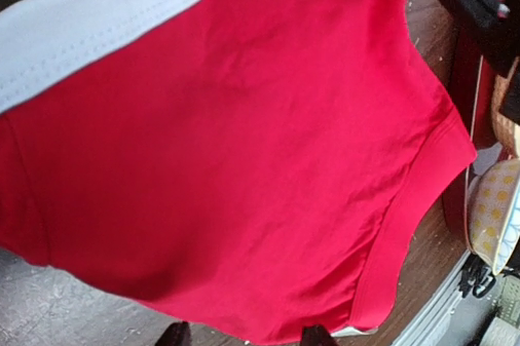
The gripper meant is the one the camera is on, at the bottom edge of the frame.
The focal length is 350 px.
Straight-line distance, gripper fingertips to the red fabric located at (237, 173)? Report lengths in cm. 5.7
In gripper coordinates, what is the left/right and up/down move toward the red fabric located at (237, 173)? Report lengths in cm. left: 0.4, up: 3.1
